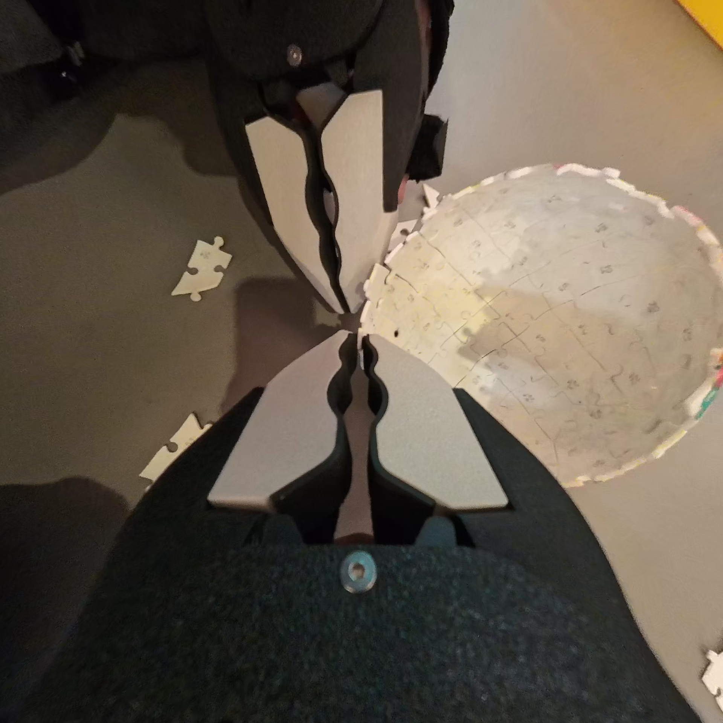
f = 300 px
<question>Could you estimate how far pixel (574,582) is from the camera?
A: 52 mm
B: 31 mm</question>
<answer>A</answer>
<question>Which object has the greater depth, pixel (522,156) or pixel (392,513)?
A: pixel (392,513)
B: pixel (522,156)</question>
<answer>B</answer>
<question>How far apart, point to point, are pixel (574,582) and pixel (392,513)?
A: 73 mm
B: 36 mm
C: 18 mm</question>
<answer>B</answer>
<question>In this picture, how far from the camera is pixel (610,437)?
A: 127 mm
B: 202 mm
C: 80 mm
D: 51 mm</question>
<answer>A</answer>
